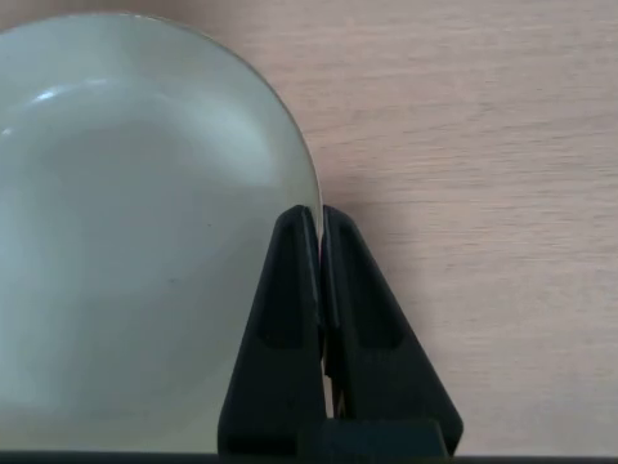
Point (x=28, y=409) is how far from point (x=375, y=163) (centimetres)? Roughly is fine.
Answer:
15
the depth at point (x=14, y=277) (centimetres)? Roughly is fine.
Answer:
16
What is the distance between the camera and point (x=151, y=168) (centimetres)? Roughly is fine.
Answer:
17
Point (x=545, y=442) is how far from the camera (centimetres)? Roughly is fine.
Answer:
14
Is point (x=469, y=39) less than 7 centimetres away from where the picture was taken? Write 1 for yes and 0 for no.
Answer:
0
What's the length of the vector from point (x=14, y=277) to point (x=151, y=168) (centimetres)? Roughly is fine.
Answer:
7
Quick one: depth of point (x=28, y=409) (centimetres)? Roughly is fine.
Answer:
15
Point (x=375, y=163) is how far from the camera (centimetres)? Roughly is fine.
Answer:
15
